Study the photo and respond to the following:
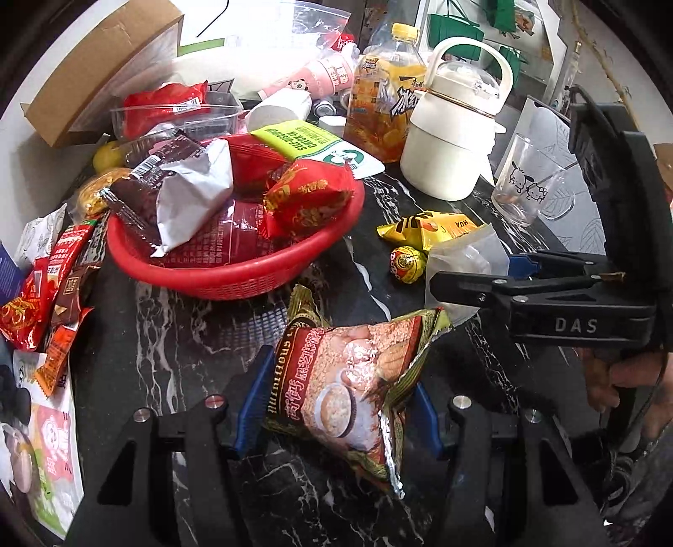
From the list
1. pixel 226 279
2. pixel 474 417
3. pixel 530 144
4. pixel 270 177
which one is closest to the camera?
pixel 474 417

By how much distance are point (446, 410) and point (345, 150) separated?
0.18m

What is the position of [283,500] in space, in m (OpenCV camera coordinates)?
(-0.026, 0.108, 0.094)

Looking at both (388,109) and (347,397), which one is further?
(388,109)

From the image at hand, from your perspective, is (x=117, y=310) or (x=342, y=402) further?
(x=117, y=310)

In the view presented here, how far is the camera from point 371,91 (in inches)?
9.31

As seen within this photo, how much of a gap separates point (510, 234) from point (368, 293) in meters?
0.22

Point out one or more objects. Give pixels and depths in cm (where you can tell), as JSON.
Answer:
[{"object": "brown-and-silver torn foil pack", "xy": [177, 198], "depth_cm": 10.8}, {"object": "small round gold-foil sweet", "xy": [407, 264], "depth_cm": 17.4}, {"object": "clear plastic pouch", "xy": [467, 257]}, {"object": "green-and-white card", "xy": [320, 147], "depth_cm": 17.6}, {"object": "round red plastic mesh basket", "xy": [236, 269]}, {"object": "black white-veined marble tabletop", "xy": [168, 337], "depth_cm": 13.9}]

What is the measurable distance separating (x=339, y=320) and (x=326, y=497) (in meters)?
0.11

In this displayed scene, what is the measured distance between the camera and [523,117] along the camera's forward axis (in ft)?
3.48

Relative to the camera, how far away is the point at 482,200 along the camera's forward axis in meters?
0.30

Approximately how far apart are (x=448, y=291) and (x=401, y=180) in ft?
0.66

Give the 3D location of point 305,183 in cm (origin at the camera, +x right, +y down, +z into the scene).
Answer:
(-1.5, -5.1, 12.3)

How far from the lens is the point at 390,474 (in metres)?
0.07

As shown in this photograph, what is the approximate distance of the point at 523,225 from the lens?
0.28 meters

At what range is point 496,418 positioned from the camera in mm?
66

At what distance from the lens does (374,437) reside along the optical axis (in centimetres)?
7.5

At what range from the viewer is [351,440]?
7.7 cm
